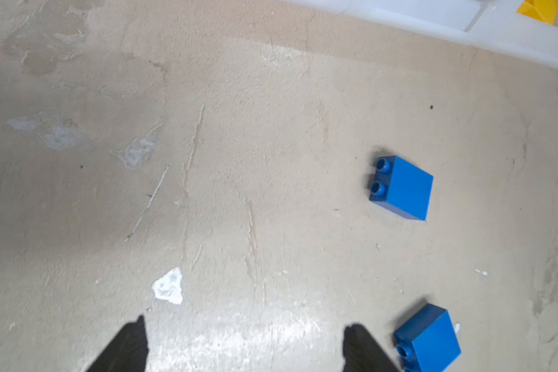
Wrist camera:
Which direction, right or left, do you sweep the yellow lego near 541,5 to get it closer to the gripper, as the camera sees it?
left

Seen from the camera, does reaching the blue lego near 426,336 from its right put the hand between the yellow lego near 541,5 and the blue lego near 426,336?
yes

Want the blue lego near 426,336 closer to the image centre? Push it from which side, right or left?
right

